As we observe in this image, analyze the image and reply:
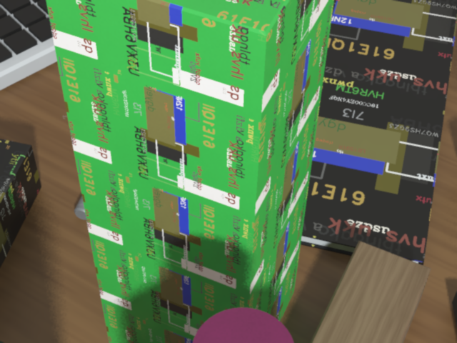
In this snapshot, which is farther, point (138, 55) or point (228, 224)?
point (228, 224)

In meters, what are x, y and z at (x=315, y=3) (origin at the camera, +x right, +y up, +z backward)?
(0.028, 0.055, -0.276)

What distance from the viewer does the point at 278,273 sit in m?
0.381

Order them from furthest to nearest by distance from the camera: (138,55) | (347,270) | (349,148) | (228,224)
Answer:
(349,148)
(347,270)
(228,224)
(138,55)

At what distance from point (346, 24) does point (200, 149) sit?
1.066 feet

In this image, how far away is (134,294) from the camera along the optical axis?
0.375 m

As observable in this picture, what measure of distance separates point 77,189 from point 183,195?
200mm

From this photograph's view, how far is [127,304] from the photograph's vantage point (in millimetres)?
386

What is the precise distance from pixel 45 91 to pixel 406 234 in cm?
24.8

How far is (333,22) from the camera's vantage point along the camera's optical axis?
0.581 meters

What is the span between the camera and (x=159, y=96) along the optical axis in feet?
0.892

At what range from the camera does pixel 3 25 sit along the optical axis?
56.2 centimetres

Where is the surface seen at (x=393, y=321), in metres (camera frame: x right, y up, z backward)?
(0.079, -0.071, -0.400)

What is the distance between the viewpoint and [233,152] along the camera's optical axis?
0.276 metres

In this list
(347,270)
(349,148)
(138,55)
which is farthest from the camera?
(349,148)

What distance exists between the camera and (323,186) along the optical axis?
48.5 cm

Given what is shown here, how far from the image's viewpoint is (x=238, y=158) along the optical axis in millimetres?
277

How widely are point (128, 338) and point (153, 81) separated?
0.182m

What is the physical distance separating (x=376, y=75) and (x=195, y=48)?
1.040 ft

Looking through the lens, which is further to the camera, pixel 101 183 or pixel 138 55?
pixel 101 183

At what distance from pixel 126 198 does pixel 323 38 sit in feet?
0.314

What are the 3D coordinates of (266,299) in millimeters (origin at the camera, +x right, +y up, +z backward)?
(17, -57, -375)
